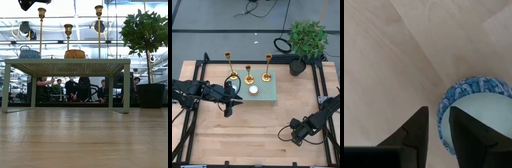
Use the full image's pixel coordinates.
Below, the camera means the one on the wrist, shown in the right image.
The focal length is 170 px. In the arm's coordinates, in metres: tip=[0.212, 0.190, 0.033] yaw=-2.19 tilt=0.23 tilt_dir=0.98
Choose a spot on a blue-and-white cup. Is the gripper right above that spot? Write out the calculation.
Blue-and-white cup: pixel (488, 114)
Where the gripper would land: (438, 109)
Error right in the image ≈ 0.032 m
Error up in the image ≈ 0.000 m
Image right, in the arm's axes = (cos(yaw), sin(yaw)) = (cos(-2.19), sin(-2.19)) = (-0.580, -0.814)
Image up, in the arm's axes = (-sin(yaw), cos(yaw)) = (0.814, -0.580)
Move = error right · image right + error up · image up = 0.032 · (-0.580, -0.814) + 0.000 · (0.814, -0.580) = (-0.019, -0.026) m
New position = tip + move = (0.212, 0.190) + (-0.019, -0.026) = (0.193, 0.164) m
Distance to move = √((-0.019)² + (-0.026)²) = 0.032 m
Lined up (within 0.02 m)? 0.032 ≥ 0.02, so no
